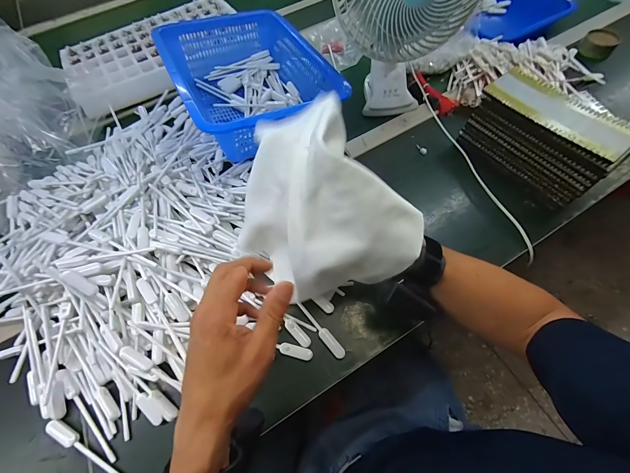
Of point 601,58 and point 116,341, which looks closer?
point 116,341

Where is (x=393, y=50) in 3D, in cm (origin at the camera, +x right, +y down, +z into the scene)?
(11.7, -27.9, 41.6)

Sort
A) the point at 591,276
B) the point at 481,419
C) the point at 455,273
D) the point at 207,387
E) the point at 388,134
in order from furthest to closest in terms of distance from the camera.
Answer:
the point at 591,276
the point at 481,419
the point at 388,134
the point at 455,273
the point at 207,387

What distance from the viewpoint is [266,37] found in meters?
0.619

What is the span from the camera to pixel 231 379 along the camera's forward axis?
0.222 metres

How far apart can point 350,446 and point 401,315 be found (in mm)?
279

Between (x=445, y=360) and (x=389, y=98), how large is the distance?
2.945 feet

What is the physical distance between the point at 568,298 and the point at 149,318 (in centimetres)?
138.6

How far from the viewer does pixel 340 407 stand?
546 millimetres

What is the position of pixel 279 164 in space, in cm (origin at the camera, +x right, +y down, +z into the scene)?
(-4.2, -8.5, 32.8)

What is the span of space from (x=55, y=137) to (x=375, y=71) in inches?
24.21

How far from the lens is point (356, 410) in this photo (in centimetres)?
53.9

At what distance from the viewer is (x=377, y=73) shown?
0.547m

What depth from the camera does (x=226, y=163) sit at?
0.516 meters

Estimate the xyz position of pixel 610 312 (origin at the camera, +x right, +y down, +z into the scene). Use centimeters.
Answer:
(111.3, 28.7, 104.6)

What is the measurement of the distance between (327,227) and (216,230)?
20.7 cm

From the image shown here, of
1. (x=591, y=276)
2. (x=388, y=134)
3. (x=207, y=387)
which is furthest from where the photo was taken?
(x=591, y=276)

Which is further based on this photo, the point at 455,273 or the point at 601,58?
the point at 601,58

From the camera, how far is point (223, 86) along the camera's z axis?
23.55 inches

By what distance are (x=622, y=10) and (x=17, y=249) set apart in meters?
1.330

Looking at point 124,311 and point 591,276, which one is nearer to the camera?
point 124,311

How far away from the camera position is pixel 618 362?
246mm

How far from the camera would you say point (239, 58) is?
2.056 ft
